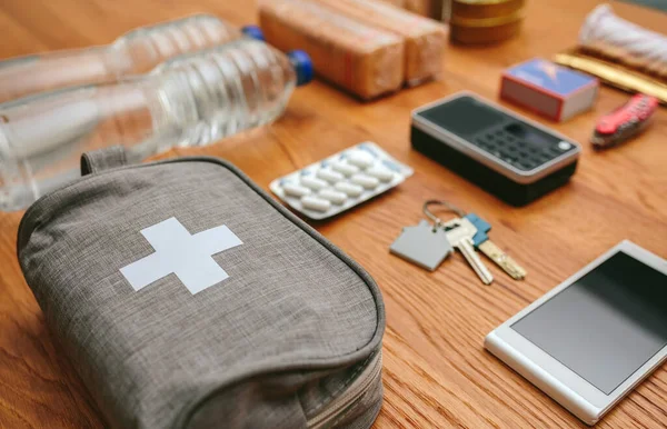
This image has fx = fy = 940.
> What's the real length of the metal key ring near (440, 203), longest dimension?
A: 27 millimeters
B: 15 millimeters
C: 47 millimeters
A
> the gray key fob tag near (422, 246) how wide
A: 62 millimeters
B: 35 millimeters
B
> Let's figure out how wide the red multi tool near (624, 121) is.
22 millimeters
